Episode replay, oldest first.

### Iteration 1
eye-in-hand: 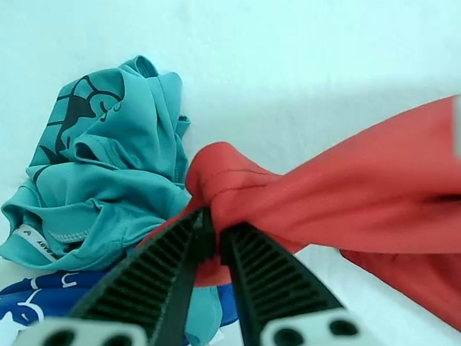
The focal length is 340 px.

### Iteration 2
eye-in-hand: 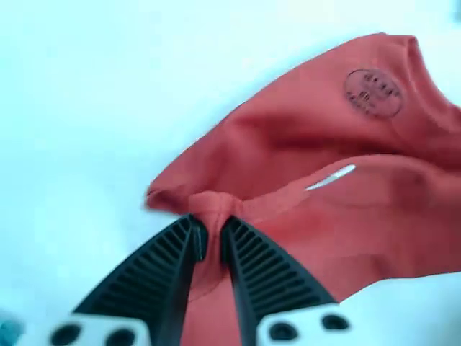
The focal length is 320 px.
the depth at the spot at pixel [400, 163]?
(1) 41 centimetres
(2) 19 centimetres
(2)
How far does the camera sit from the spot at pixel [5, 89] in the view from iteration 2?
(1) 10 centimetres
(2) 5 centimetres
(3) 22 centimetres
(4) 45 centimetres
(3)
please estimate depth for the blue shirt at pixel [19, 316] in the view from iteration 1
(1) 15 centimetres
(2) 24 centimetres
(2)
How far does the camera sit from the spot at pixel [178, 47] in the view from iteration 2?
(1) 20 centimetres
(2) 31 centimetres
(1)
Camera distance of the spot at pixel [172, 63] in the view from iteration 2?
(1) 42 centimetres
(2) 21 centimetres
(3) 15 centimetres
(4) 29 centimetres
(2)
